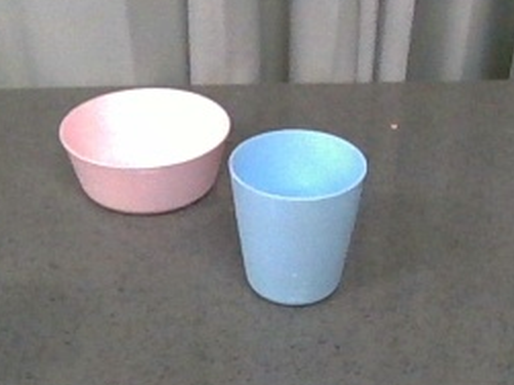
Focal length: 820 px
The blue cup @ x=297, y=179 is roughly 6 centimeters across.
